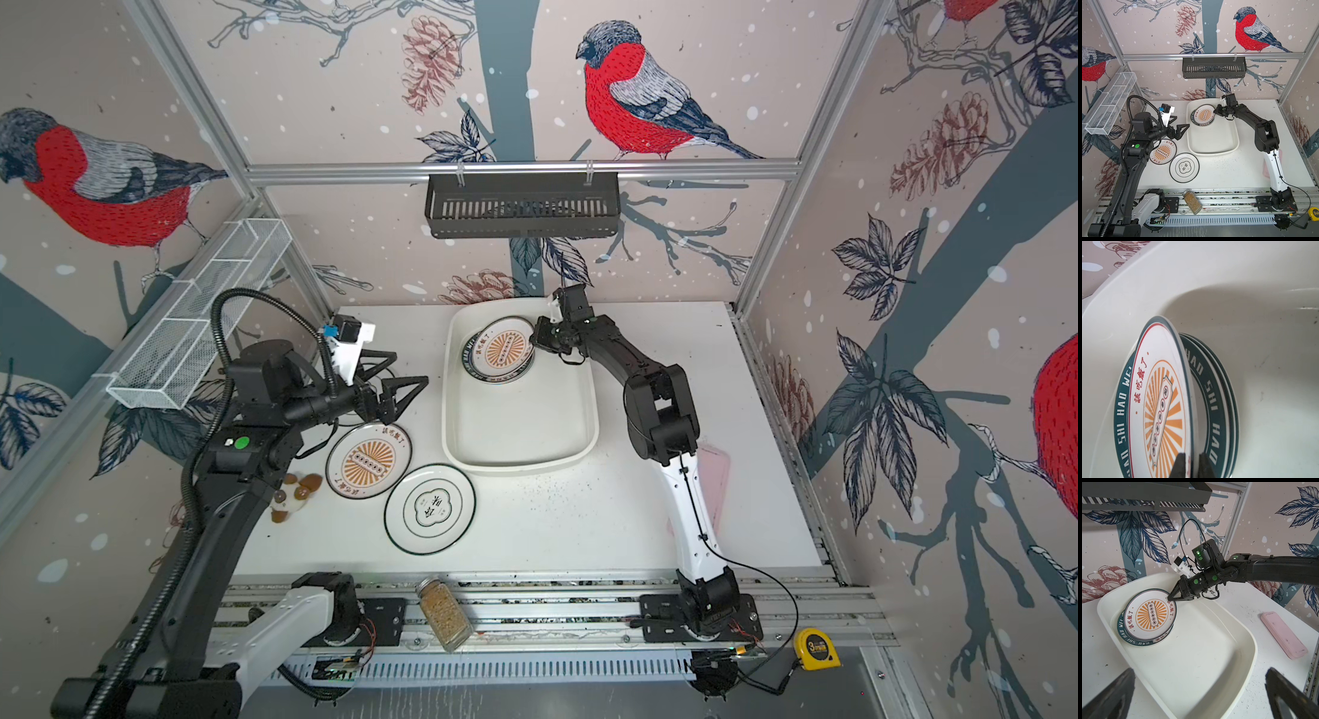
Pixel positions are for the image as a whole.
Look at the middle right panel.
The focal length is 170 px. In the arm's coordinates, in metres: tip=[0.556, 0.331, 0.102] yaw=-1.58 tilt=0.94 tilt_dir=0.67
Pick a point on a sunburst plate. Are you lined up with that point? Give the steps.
Sunburst plate: at (1160, 400)
Spot straight below the gripper: (1226, 445)
Error right in the picture ~ -0.053 m
Error up in the picture ~ 0.033 m
Picture right, in the arm's axes = (cos(yaw), sin(yaw)) = (cos(-1.58), sin(-1.58)) = (-0.009, -1.000)
Picture up, in the arm's axes = (-sin(yaw), cos(yaw)) = (1.000, -0.009)
Move = error right * picture right + error up * picture up = -0.053 * (-0.009, -1.000) + 0.033 * (1.000, -0.009) = (0.033, 0.053) m
New position = tip + move = (0.556, 0.331) + (0.033, 0.053) = (0.589, 0.384) m
Length of the move = sqrt(0.033**2 + 0.053**2) = 0.062 m
Lined up (within 0.02 m)? 0.062 >= 0.02, so no
